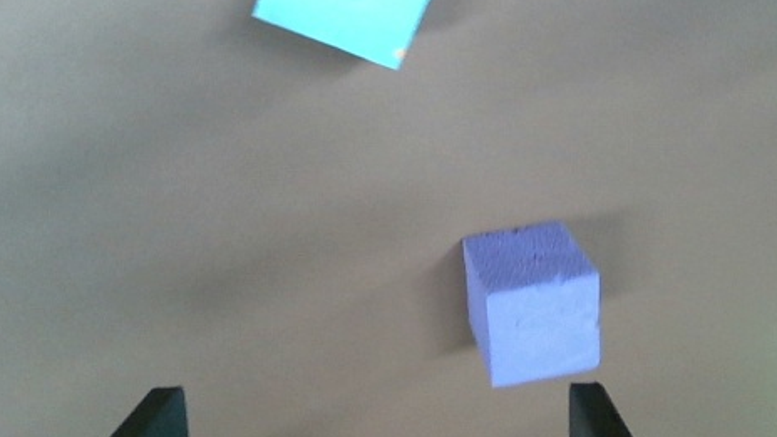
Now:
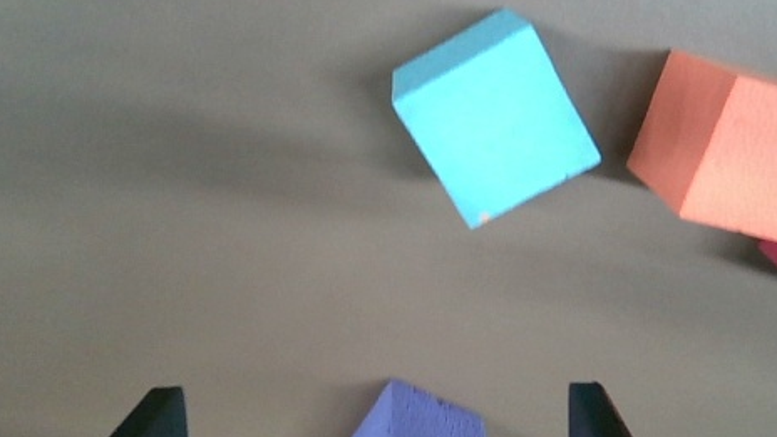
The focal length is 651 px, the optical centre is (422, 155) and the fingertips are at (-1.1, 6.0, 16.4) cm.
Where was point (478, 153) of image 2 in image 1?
[351, 5]
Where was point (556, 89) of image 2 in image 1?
out of view
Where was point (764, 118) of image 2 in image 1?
out of view
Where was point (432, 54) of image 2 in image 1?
out of view
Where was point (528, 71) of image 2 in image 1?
out of view
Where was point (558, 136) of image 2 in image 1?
out of view
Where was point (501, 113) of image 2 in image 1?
out of view
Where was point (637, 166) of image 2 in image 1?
out of view
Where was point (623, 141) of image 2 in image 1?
out of view
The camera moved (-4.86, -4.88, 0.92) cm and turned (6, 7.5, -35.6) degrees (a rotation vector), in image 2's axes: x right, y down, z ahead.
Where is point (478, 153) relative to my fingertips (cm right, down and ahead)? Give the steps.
Match in image 1: (351, 5)
Lens distortion: small
With the camera's turn undone = (351, 5) rotated by (-6, -7.5, 35.6) degrees = (351, 31)
Disparity in x = 351 - 478 = -127 px
Pixels from centre = 351 - 422 = -71 px
Depth = (focal length * move right - pixels from centre * move ahead) / disparity = (651 * (-4.86) - (-71) * 0.92) / (-127) = (-3163.86 - (-65.32)) / (-127) = -3098.54 / (-127) = 24.4 cm
Right of the camera = (x - centre x) * depth / focal length = (478 - 422) * 24.4 / 651 = 2.1 cm
Down from the camera = (y - centre y) * depth / focal length = (153 - 155) * 24.4 / 651 = -0.1 cm
From the fingertips = (right, down, depth) - fingertips = (2.1, -0.1, 24.4) - (-1.1, 6.0, 16.4) = (3.2, -6.1, 8.0) cm
If I closed now, would that point be between the fingertips? no
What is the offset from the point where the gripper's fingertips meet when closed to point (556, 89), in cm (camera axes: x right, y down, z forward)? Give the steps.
Match in image 1: out of view, so can't triangulate
Depth by eye ≈ 24.1 cm
Right of the camera = (x - centre x) * depth / focal length = (556 - 422) * 24.1 / 651 = 5.0 cm
Down from the camera = (y - centre y) * depth / focal length = (89 - 155) * 24.1 / 651 = -2.4 cm
From the fingertips = (right, down, depth) - fingertips = (5.0, -2.4, 24.1) - (-1.1, 6.0, 16.4) = (6.1, -8.4, 7.7) cm
If I closed now, would that point be between the fingertips? no
